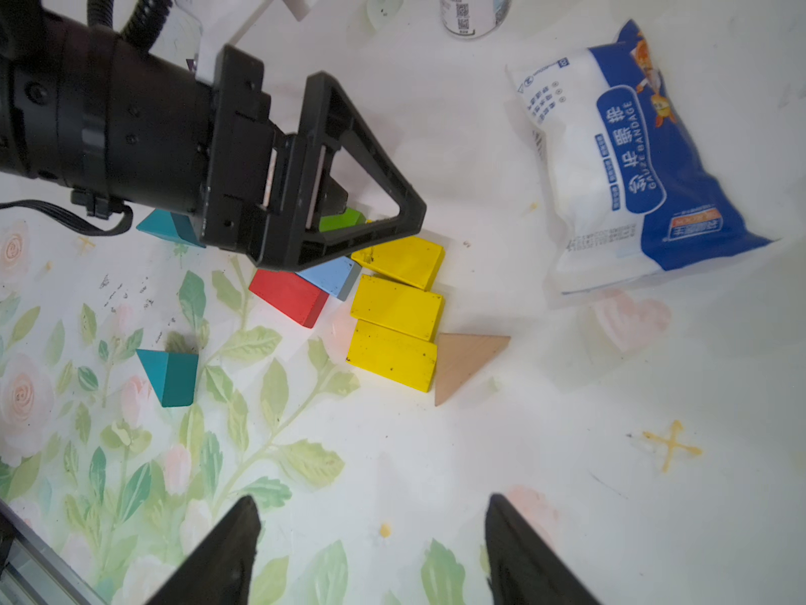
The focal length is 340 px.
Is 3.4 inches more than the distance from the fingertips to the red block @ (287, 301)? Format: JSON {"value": false}
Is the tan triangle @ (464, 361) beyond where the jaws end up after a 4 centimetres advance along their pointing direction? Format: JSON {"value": true}
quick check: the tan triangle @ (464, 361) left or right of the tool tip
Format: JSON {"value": "right"}
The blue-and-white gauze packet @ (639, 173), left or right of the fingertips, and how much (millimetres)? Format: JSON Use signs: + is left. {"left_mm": -142}
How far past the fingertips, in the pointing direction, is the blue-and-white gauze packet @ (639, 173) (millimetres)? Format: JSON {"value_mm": 131}
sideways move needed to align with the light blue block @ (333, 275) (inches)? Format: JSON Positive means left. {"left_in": 1.2}
